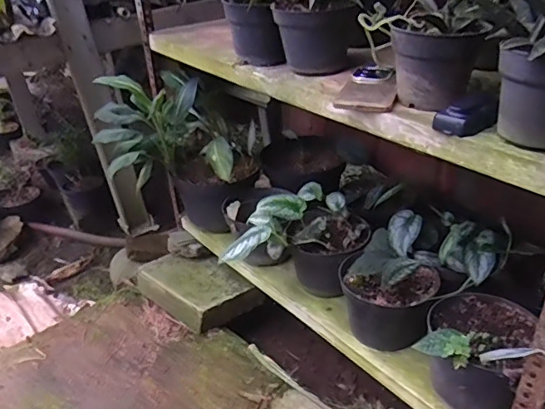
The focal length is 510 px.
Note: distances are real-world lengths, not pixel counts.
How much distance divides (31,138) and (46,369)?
55.45 inches

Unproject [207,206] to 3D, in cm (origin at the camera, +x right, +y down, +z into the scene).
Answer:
(-15.9, 0.7, 125.9)

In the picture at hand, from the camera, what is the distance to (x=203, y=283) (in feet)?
4.094

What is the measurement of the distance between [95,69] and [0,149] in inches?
53.65

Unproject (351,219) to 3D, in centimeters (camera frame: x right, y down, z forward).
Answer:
(17.0, 3.2, 107.2)

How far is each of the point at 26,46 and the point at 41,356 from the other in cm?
70.0

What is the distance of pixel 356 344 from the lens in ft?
3.034

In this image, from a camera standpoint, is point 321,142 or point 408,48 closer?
point 408,48

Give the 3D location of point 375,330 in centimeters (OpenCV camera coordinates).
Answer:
(18.9, 23.3, 91.1)

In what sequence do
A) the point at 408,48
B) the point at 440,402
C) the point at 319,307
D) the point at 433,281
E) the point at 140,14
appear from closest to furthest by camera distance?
the point at 408,48, the point at 440,402, the point at 433,281, the point at 319,307, the point at 140,14

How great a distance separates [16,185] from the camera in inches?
73.35

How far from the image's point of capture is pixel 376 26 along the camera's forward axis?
2.310 ft

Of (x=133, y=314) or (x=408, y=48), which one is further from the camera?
(x=133, y=314)

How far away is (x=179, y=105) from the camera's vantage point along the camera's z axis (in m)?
1.182

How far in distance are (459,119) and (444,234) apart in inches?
16.48

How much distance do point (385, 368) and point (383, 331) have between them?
2.71 inches

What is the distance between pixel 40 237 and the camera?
173.6cm

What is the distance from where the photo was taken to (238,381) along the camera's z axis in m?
1.051

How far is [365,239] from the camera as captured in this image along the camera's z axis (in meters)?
1.013

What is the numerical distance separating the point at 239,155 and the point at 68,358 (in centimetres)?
61.8

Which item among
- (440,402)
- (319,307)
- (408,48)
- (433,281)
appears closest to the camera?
(408,48)

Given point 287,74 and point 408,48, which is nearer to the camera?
point 408,48

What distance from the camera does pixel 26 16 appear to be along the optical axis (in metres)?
1.205
